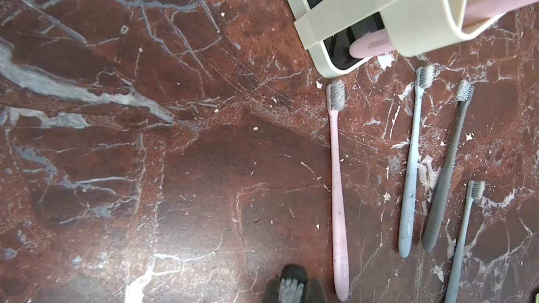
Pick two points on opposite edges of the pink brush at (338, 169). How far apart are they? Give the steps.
Real size: about 18.4 cm
Edge pixels: (335, 81), (344, 300)
Size in the image = sqrt((344 - 335)^2 + (300 - 81)^2) = 219 px
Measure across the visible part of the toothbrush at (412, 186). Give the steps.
Real size: about 18.2 cm
Edge pixels: (404, 257), (426, 66)
Size in the image = sqrt((426 - 404)^2 + (257 - 66)^2) = 192 px
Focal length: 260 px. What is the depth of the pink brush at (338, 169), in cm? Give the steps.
Depth = focal length * real size / size in the image = 260 * 18.4 / 219 = 21.8 cm
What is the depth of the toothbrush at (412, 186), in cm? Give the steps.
Depth = focal length * real size / size in the image = 260 * 18.2 / 192 = 24.6 cm
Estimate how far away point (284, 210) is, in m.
0.21
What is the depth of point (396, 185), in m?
0.27
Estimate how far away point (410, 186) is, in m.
0.26
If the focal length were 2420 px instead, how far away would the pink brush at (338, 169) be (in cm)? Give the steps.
Depth = focal length * real size / size in the image = 2420 * 18.4 / 219 = 203.3 cm
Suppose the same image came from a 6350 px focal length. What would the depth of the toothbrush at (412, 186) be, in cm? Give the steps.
Depth = focal length * real size / size in the image = 6350 * 18.2 / 192 = 601.9 cm
